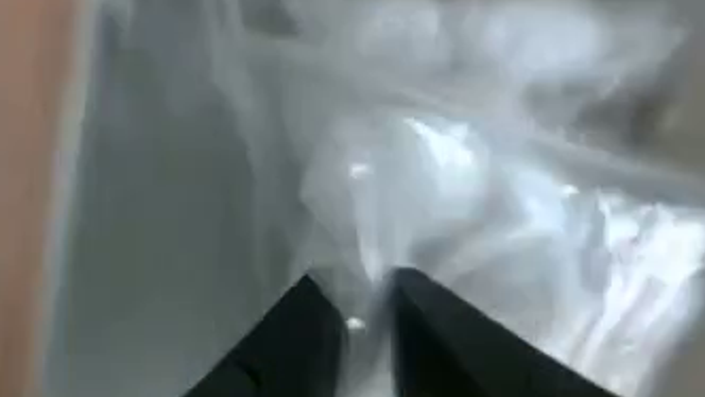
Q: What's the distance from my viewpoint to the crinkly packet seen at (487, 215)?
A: Somewhere near 5.3 inches.
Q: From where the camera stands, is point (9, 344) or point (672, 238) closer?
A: The closer one is point (9, 344).
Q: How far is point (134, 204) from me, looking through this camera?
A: Looks like 5.2 inches.
